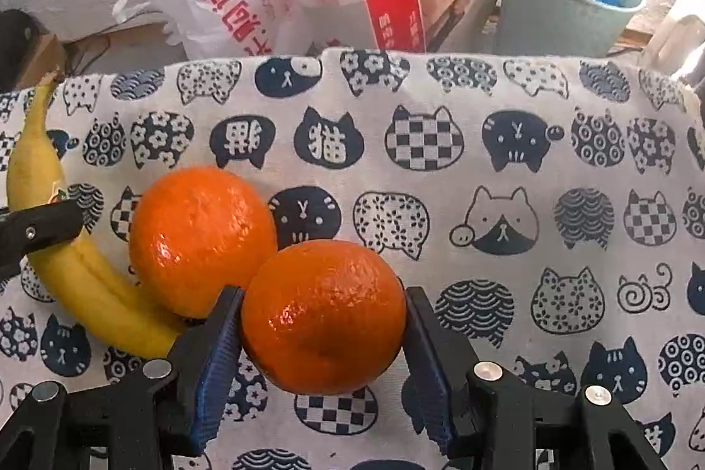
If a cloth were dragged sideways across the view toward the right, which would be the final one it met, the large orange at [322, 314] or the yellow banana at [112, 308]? The large orange.
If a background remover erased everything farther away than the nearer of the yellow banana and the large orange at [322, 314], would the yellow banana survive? No.
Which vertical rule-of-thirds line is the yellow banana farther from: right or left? Right.
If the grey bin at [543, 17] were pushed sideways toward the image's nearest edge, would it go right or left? Right.
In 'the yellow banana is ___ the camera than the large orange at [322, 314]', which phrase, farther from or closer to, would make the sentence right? Farther from.
